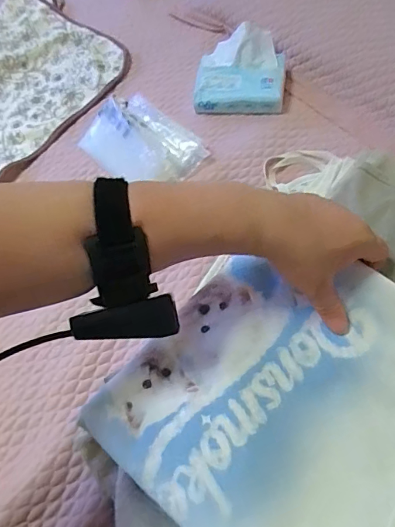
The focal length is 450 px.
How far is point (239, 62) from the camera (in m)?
0.640
